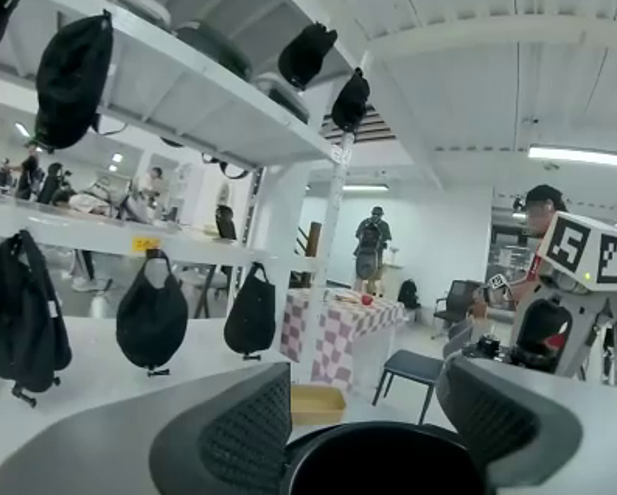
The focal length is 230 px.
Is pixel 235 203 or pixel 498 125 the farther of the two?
pixel 235 203

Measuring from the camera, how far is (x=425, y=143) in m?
2.969

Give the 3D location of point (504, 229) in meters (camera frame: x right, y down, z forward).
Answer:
(3.781, -0.368, 3.557)

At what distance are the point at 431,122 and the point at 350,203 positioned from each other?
2.613m

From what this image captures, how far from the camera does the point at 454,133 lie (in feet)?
8.238

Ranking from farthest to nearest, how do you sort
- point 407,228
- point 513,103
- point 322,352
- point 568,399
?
point 407,228 > point 513,103 > point 322,352 > point 568,399

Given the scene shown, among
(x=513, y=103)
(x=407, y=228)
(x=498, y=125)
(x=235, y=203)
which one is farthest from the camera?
(x=407, y=228)

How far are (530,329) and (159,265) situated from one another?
2.198ft

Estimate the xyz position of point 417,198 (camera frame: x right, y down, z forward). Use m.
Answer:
(2.077, -0.975, 4.158)

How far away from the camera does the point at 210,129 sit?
0.873m

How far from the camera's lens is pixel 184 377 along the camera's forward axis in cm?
63.9

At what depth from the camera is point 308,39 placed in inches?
23.95

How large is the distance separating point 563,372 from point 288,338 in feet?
4.662

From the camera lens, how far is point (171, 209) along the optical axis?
14.471 feet

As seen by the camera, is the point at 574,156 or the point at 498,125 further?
the point at 498,125

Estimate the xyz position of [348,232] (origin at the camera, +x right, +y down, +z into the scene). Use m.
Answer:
(0.830, -0.311, 4.836)

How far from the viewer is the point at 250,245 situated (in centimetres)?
132.2

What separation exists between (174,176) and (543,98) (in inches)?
231.91

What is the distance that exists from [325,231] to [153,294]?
1.968ft

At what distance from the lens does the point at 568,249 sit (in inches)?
5.93

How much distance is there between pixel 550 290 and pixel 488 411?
0.890 ft

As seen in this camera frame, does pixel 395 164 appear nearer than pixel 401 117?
No

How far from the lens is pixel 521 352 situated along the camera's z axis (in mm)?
203
